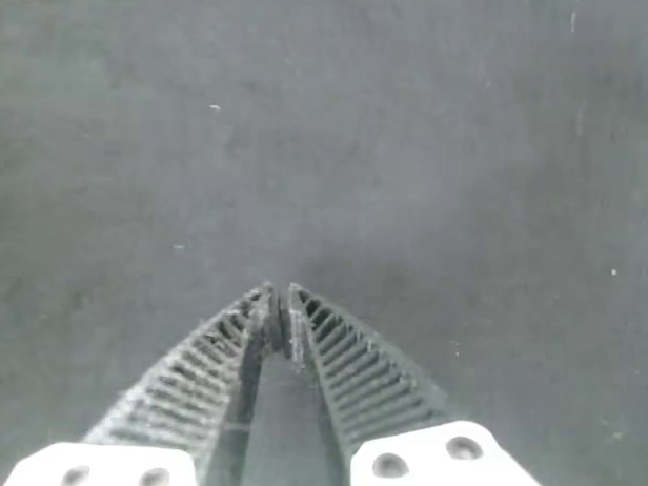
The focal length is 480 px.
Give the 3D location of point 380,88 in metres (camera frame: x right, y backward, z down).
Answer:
(0.018, -0.152, -0.049)

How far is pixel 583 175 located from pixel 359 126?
7.5cm

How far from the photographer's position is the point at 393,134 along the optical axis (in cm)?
15.2

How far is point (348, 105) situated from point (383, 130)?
1.4 cm

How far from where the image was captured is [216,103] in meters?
0.148

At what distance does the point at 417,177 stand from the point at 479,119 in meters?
0.028

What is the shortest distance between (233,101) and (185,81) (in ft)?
0.052

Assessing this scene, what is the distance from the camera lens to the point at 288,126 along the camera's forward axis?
150 mm

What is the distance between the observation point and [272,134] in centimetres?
15.0

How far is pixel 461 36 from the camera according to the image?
156 millimetres

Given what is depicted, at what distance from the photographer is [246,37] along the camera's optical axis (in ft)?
0.491

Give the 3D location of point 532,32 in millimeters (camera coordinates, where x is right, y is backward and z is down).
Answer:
(69, -157, -69)

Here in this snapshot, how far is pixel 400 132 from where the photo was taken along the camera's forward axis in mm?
153

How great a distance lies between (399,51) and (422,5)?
0.017 meters

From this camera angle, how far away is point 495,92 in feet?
0.509

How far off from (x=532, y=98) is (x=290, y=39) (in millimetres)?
80

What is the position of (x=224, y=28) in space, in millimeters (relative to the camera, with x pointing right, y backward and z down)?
(-31, -149, -67)

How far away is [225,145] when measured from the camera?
14.8 centimetres
